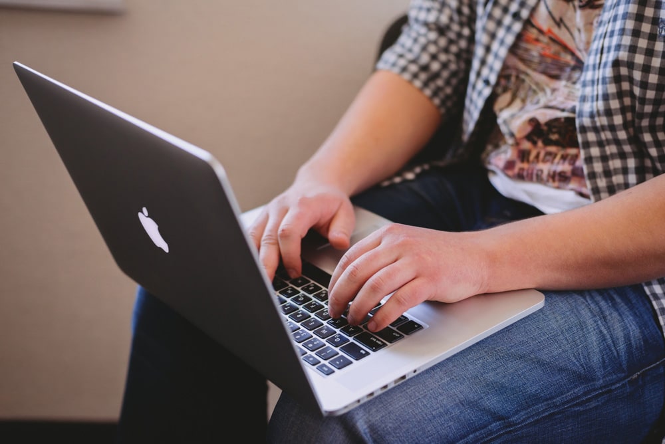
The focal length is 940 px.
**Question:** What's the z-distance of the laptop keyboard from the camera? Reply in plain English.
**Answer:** The range from the camera to the laptop keyboard is 31.1in.

